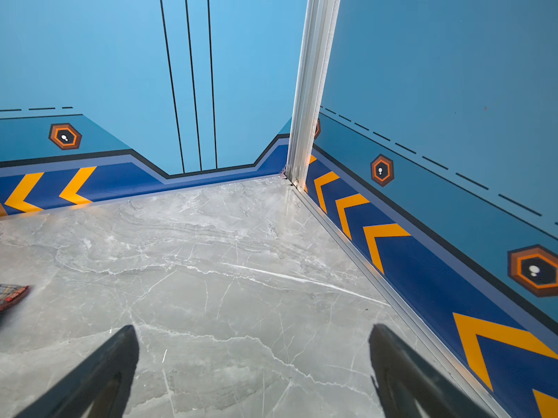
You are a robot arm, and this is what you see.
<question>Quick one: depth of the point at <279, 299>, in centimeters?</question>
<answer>Approximately 30.9 cm.</answer>
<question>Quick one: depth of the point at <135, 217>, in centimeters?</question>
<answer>Approximately 39.1 cm.</answer>
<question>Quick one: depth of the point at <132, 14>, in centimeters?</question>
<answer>Approximately 32.4 cm.</answer>
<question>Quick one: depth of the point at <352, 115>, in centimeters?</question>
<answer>Approximately 42.6 cm.</answer>
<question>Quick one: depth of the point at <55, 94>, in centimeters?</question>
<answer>Approximately 33.0 cm.</answer>
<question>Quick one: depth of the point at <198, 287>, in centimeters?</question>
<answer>Approximately 30.5 cm.</answer>
